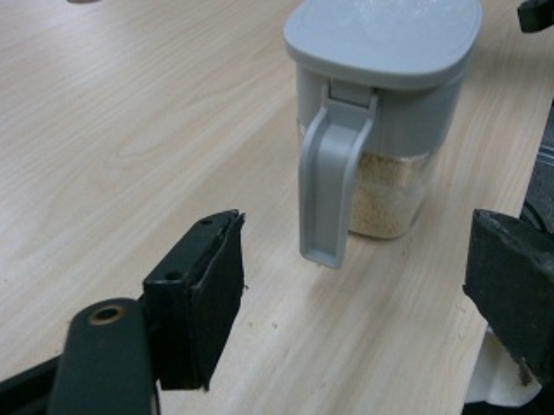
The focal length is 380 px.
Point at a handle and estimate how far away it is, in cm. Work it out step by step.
Position in the image: (329, 185)
Opposite edges: (301, 168), (351, 180)
Size in the image = √((351 − 301)² + (180 − 168)²) = 51 px
Physical size ≈ 2.0 cm
Distance = focal length × physical size ÷ size in the image = 380 × 2.0 ÷ 51 = 14.9 cm
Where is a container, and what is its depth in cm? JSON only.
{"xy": [383, 104], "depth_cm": 14.5}
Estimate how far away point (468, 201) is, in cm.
24.3
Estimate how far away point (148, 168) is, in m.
0.253
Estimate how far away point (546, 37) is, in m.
0.384
